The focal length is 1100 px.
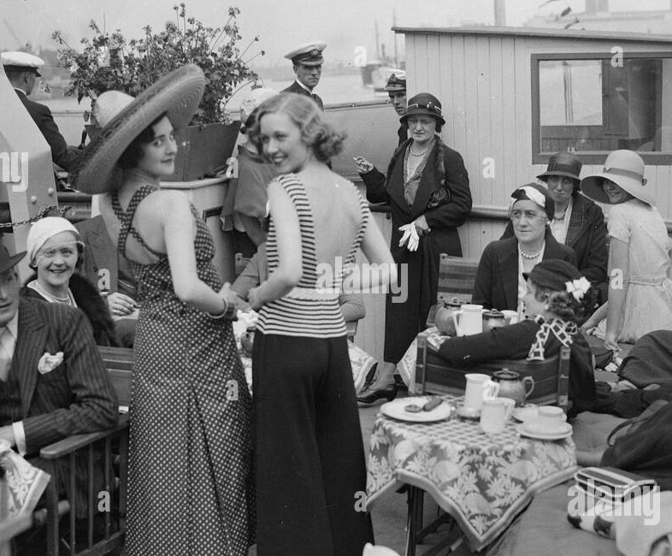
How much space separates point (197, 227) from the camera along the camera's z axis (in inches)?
168

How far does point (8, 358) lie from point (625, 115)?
182 inches

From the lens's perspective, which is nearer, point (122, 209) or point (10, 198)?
point (122, 209)

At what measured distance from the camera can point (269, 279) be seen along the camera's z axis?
4.13 meters

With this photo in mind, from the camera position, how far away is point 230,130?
26.0ft

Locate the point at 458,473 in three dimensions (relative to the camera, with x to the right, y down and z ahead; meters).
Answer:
(0.47, 0.75, 4.18)

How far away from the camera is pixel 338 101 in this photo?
34.1 ft

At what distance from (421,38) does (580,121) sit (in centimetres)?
128

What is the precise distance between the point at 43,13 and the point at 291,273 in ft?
10.7

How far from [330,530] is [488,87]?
4.22m

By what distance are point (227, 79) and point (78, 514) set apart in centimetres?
382

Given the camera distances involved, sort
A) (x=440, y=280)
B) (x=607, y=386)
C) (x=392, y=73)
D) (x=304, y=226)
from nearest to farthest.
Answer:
(x=304, y=226), (x=607, y=386), (x=440, y=280), (x=392, y=73)

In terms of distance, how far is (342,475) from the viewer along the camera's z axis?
4380 millimetres

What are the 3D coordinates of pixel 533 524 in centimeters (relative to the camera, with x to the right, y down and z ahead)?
(73, 91, 399)

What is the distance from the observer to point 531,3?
284 inches

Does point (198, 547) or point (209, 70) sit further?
point (209, 70)

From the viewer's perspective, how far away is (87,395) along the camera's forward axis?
4.23 metres

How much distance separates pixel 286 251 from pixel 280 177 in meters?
0.29

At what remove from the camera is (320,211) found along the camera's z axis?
13.6 ft

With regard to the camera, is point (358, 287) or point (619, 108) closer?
point (358, 287)

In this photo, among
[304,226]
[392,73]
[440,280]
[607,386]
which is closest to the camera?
[304,226]

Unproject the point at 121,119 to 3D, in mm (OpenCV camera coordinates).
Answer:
(-802, -593, 4159)

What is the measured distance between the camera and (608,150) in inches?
290
